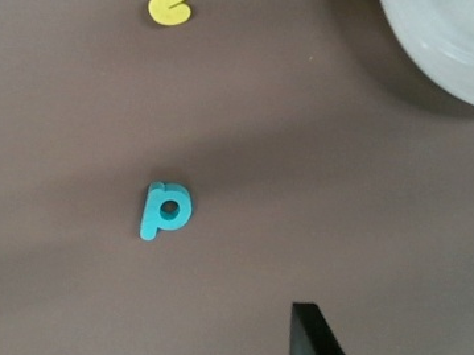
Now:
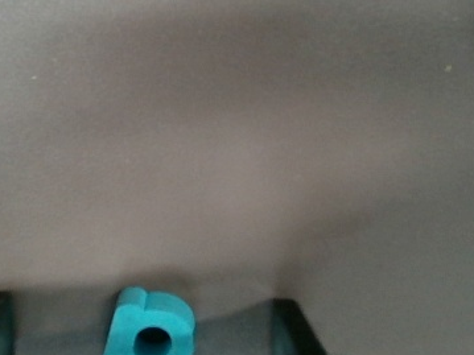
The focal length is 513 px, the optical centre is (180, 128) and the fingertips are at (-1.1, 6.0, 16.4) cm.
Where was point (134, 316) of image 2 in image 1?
[159, 195]
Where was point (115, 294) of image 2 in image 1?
[146, 187]
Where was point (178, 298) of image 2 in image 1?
[181, 186]
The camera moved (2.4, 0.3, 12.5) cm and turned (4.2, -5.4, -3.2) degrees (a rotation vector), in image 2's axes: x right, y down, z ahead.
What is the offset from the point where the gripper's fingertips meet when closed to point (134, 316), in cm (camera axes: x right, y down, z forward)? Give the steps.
Same point in image 1: (159, 195)
Lens distortion: small
Without the rotation = (159, 195) rotated by (-4.2, 5.4, 3.2) degrees = (203, 234)
Disparity in y = 234 - 316 = -82 px
Pixels from centre = 234 - 128 = 106 px
Depth = (focal length * move down - pixels from centre * move ahead) / disparity = (513 * 0.3 - 106 * 12.5) / (-82) = (153.9 - 1325) / (-82) = -1171.1 / (-82) = 14.3 cm
Right of the camera = (x - centre x) * depth / focal length = (134 - 180) * 14.3 / 513 = -1.3 cm
Down from the camera = (y - centre y) * depth / focal length = (316 - 128) * 14.3 / 513 = 5.2 cm
Offset = (right, down, depth) - fingertips = (-1.3, 5.2, 14.3) - (-1.1, 6.0, 16.4) = (-0.2, -0.8, -2.1) cm
Between the fingers? yes
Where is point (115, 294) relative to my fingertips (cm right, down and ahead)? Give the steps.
Same point in image 1: (146, 187)
Lens distortion: small
Without the rotation = (146, 187) rotated by (-4.2, 5.4, 3.2) degrees = (190, 225)
Disparity in x = 190 - 115 = 75 px
Pixels from centre = 190 - 180 = 10 px
Depth = (focal length * move right - pixels from centre * move ahead) / disparity = (513 * 2.4 - 10 * 12.5) / 75 = (1231.2 - 125) / 75 = 1106.2 / 75 = 14.7 cm
Right of the camera = (x - centre x) * depth / focal length = (115 - 180) * 14.7 / 513 = -1.9 cm
Down from the camera = (y - centre y) * depth / focal length = (294 - 128) * 14.7 / 513 = 4.8 cm
Offset = (right, down, depth) - fingertips = (-1.9, 4.8, 14.7) - (-1.1, 6.0, 16.4) = (-0.8, -1.2, -1.7) cm
Between the fingers? maybe
